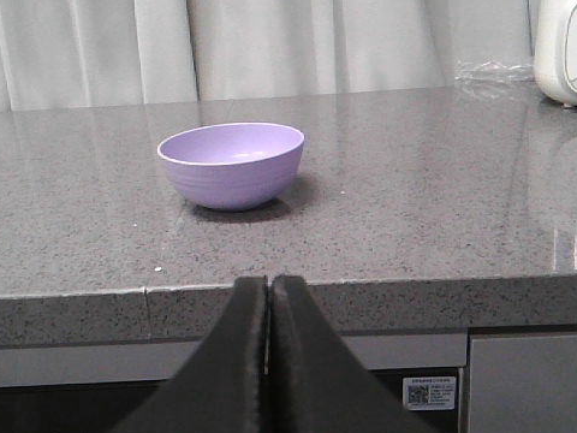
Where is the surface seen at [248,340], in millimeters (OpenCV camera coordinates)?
(-6, 19, 92)

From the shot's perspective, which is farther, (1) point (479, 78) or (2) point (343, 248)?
(1) point (479, 78)

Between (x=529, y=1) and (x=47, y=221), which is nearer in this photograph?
(x=47, y=221)

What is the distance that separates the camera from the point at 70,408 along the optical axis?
471 mm

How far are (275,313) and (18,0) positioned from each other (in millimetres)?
1011

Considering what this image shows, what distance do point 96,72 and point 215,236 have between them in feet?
2.04

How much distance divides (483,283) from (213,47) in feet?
2.33

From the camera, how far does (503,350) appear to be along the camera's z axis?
1.464 ft

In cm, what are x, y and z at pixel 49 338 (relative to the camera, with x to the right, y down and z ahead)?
(-16.9, 8.6, 42.8)

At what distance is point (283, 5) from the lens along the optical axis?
94.7cm

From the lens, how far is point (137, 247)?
1.551 ft

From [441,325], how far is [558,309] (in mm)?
77

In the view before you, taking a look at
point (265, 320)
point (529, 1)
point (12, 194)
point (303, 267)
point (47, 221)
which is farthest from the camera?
point (529, 1)

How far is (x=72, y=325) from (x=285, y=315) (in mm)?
360

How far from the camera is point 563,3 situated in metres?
0.73

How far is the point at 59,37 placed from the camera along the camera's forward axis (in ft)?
3.20

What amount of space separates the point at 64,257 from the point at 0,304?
0.06 m

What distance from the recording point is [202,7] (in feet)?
3.14

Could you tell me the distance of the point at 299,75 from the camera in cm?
98.9

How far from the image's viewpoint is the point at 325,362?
0.283 feet

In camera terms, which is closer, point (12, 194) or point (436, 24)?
point (12, 194)

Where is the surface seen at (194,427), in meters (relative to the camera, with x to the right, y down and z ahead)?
(-0.011, 0.024, 0.069)

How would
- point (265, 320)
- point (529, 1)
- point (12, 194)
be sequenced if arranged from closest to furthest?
1. point (265, 320)
2. point (12, 194)
3. point (529, 1)
